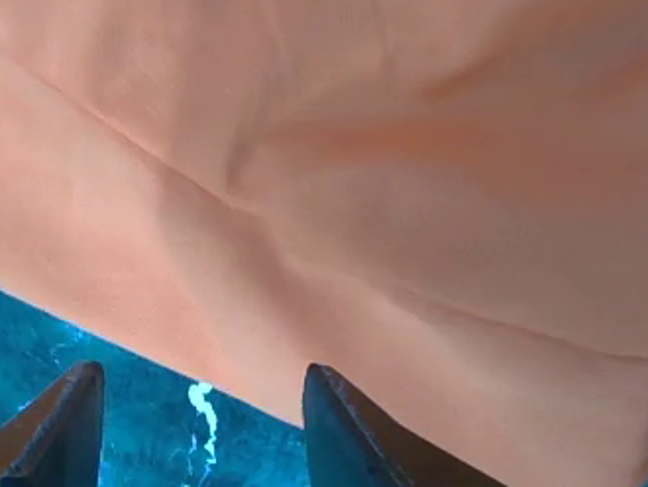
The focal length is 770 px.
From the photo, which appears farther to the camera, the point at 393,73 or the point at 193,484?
the point at 193,484

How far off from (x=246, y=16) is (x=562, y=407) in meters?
0.126

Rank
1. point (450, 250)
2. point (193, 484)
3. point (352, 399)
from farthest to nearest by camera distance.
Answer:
point (193, 484) → point (450, 250) → point (352, 399)

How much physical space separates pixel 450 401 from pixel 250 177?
7.9cm

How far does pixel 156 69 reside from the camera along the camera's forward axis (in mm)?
181

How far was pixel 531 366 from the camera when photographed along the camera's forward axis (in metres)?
0.204

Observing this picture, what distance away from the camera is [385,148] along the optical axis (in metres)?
0.186

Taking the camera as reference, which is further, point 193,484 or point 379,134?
point 193,484

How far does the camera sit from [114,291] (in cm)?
20.9

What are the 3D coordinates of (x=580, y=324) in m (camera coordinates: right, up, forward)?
(0.061, -0.020, 0.197)

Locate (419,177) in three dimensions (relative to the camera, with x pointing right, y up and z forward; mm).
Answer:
(22, 15, 187)

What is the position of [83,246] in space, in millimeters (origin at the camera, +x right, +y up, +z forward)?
(-67, -1, 207)

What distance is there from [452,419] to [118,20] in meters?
0.132

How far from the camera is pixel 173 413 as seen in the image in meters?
0.226

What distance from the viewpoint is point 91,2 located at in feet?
0.573

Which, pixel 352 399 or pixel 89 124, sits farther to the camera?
pixel 89 124

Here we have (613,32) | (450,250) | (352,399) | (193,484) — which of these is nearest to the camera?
(352,399)

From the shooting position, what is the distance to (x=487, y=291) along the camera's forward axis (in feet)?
0.645

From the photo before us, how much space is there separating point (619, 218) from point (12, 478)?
0.480 feet

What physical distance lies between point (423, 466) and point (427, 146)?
0.336 feet

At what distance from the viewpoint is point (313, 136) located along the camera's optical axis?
18.7 cm

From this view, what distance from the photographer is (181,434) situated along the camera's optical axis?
0.228 metres

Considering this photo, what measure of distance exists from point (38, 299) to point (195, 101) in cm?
8.0
